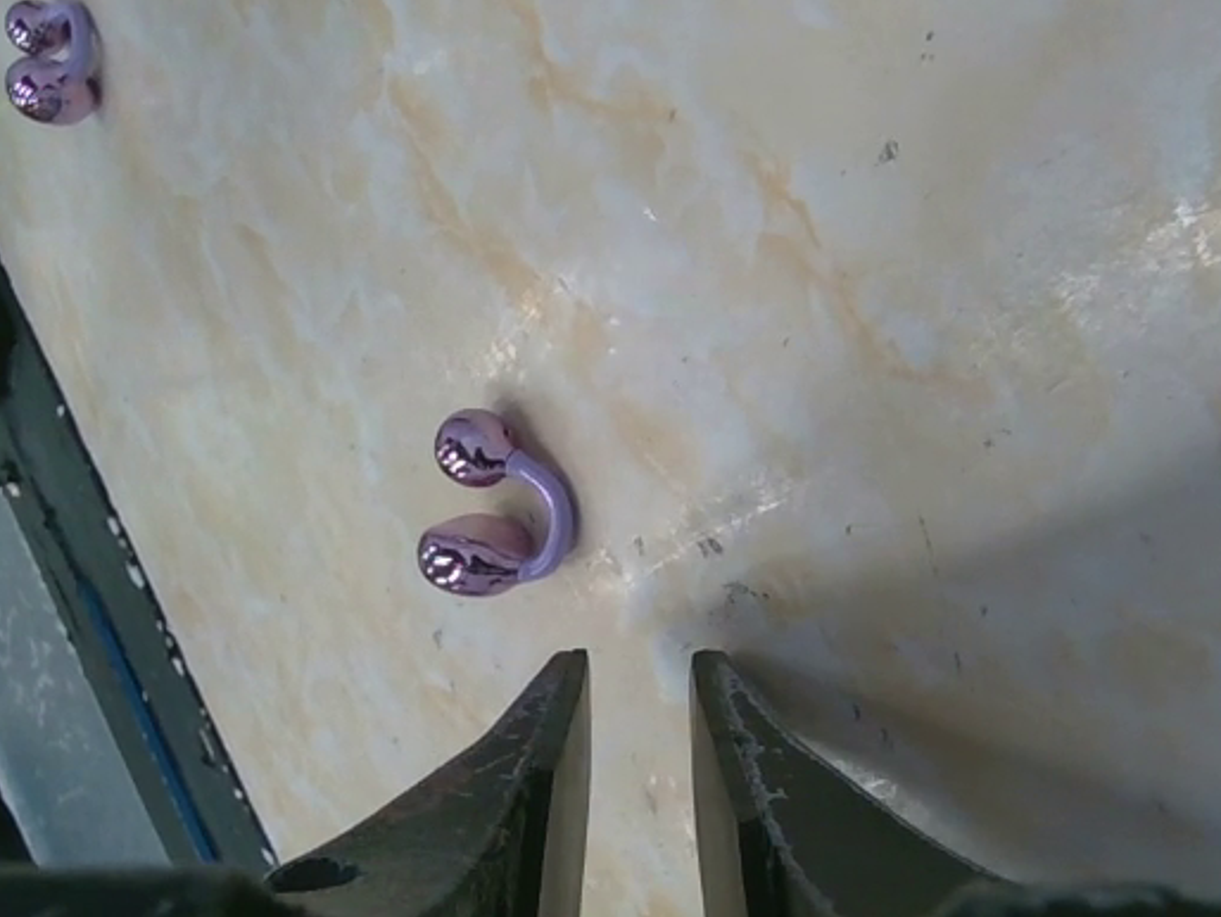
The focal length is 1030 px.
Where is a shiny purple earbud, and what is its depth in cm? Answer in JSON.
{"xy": [53, 77], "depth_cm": 23.8}
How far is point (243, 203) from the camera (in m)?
0.210
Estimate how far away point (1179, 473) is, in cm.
9.5
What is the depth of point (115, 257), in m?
0.274
